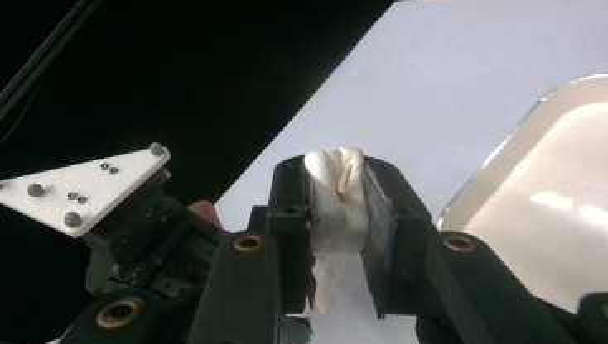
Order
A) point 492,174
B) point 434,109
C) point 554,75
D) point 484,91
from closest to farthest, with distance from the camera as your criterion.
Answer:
point 492,174
point 554,75
point 484,91
point 434,109

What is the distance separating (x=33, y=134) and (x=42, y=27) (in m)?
0.282

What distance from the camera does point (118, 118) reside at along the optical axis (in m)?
0.978

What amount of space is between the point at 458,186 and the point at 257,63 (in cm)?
83.6

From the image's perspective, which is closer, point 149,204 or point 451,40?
point 149,204

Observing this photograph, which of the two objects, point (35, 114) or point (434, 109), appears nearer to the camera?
point (434, 109)

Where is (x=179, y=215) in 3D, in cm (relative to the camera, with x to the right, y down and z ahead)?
(-7.9, 2.8, 22.7)

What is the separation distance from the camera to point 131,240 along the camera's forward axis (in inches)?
7.67

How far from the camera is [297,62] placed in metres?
1.026

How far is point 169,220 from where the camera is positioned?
0.734ft

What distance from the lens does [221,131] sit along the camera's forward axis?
1.058 meters

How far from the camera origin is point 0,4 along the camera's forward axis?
33.33 inches

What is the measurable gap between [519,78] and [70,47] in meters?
1.012

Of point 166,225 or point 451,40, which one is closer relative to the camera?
point 166,225

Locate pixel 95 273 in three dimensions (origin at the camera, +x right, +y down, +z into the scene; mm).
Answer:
(-122, 59, 207)

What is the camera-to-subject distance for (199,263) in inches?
8.52

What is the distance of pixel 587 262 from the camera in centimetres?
18.7

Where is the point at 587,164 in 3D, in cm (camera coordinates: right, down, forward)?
(16.7, -0.4, 21.4)

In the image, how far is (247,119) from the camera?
106.6 cm

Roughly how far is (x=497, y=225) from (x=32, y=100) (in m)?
1.108

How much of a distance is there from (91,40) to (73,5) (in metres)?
0.089

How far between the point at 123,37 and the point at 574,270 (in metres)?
1.030

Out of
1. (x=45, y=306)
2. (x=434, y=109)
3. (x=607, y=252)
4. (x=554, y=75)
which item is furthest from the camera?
(x=45, y=306)
